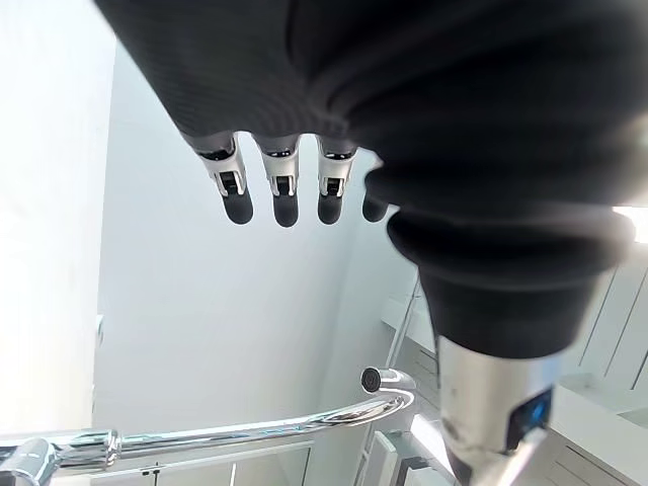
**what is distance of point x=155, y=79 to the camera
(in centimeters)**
7.4

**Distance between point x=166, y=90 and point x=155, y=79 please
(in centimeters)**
0.3

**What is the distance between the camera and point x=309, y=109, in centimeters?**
7.1

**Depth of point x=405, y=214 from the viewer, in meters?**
0.071

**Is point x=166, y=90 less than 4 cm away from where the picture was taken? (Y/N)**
N.

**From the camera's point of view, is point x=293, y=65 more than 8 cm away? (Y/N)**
N.

